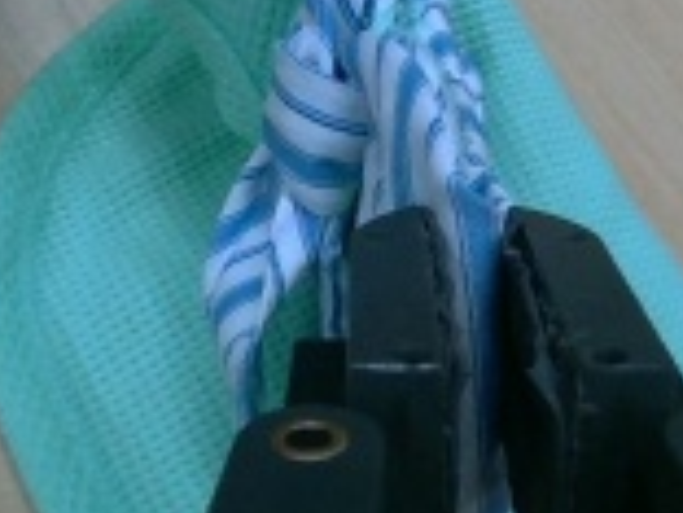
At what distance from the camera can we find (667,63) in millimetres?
221

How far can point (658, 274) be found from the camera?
184mm

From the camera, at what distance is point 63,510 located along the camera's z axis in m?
0.161

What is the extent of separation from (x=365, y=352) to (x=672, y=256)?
142 mm

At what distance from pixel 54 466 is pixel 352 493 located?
4.51 inches

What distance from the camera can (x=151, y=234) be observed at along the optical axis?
0.183m

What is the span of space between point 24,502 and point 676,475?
128mm

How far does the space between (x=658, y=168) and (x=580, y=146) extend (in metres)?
0.027

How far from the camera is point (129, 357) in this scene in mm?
172

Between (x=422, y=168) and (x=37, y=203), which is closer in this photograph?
(x=422, y=168)

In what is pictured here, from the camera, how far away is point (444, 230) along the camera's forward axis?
9.3 centimetres

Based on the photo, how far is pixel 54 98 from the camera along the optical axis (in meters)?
0.195

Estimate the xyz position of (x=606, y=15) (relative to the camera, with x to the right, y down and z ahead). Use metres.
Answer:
(0.064, -0.058, 0.226)

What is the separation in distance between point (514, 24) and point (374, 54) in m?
0.096

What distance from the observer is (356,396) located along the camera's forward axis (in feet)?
0.237

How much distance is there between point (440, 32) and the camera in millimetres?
118

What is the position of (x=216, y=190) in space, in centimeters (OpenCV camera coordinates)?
(-2.4, -1.3, 18.8)

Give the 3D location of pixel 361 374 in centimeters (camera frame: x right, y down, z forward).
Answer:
(0.2, 0.9, 7.2)

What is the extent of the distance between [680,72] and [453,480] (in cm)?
17.1
